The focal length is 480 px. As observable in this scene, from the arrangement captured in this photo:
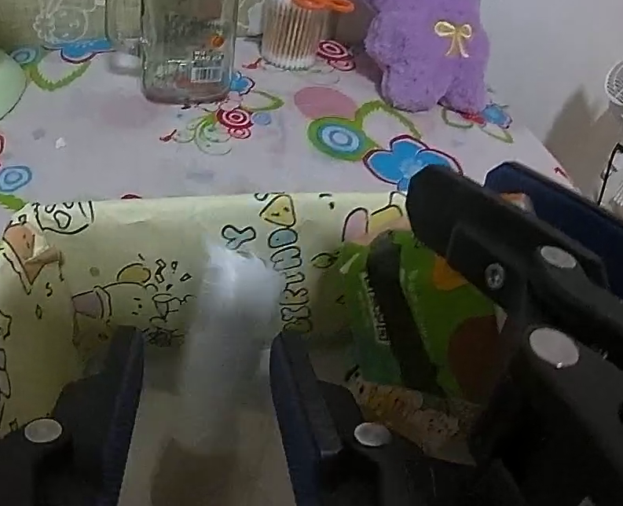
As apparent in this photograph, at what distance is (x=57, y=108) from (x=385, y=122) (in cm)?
27.4

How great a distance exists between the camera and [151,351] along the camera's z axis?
0.643ft

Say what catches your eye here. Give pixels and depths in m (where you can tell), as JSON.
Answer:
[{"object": "glass jar mug", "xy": [188, 20]}, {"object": "pale yellow cartoon-print fabric box", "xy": [71, 287], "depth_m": 0.158}, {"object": "cotton swab tub", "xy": [292, 29], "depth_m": 0.411}, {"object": "green-printed packet", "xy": [418, 319], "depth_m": 0.149}, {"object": "purple plush toy", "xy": [424, 4], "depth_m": 0.386}, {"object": "white fluffy soft pack", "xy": [229, 342]}]

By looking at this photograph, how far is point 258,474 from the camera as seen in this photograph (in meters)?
0.162

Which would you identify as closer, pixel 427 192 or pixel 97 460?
pixel 97 460

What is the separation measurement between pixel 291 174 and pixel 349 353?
0.501ft

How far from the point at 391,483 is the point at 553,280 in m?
0.039

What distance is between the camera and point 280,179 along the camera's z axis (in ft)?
1.072

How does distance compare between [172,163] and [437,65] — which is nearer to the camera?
[172,163]

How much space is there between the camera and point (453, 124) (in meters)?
0.430

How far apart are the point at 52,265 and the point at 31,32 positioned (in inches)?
15.41

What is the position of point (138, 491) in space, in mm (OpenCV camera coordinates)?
(-57, 87, 151)

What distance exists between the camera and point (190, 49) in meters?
0.329

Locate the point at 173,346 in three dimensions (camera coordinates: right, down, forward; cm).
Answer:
(-5.7, 4.0, 19.6)

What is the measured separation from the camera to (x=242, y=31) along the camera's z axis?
0.464 m

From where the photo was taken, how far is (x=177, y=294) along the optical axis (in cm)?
17.3

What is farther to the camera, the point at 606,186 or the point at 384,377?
the point at 606,186

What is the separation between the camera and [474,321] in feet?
0.449
